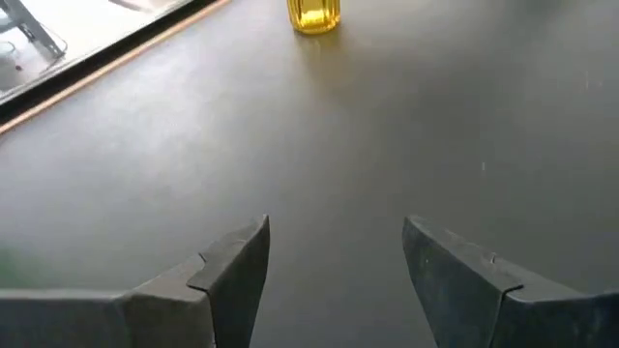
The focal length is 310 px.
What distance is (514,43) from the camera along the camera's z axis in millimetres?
305

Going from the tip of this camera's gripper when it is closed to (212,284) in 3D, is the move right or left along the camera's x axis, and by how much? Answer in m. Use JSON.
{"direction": "left", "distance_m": 0.029}

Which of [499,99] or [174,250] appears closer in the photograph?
[174,250]

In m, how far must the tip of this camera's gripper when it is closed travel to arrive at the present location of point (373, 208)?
0.11

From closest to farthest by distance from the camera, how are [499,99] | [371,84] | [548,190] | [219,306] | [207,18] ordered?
1. [219,306]
2. [548,190]
3. [499,99]
4. [371,84]
5. [207,18]

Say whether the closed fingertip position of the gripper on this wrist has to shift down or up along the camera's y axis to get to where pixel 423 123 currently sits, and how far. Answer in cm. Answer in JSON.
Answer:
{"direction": "up", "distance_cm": 6.3}

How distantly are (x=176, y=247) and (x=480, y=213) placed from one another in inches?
8.18

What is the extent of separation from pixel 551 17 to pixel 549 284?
38.0 cm

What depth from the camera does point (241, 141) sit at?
0.909ft

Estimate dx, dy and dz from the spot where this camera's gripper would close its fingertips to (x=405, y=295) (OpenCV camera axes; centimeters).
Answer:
(4.4, 4.9, 7.0)

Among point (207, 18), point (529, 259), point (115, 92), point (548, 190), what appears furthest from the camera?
point (207, 18)

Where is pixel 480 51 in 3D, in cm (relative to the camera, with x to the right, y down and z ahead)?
(16.6, -12.3, 30.6)

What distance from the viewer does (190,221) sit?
23.2 cm

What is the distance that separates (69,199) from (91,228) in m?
0.05

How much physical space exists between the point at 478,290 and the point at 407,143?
0.634ft

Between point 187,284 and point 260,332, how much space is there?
0.14m

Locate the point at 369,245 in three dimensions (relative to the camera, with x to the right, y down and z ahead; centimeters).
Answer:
(3.7, 4.4, 20.1)

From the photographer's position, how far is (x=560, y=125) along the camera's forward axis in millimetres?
237

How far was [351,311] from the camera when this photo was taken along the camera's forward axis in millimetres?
178

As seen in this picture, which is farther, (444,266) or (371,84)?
(371,84)

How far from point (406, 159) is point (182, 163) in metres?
0.19

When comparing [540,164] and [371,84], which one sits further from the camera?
[371,84]

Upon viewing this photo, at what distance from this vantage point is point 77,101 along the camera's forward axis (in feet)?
1.18

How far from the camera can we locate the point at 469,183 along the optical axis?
218 millimetres

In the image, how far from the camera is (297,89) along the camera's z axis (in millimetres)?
311

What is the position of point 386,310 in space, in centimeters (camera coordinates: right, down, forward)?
(4.2, 7.6, 17.6)

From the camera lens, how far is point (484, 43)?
31.2 centimetres
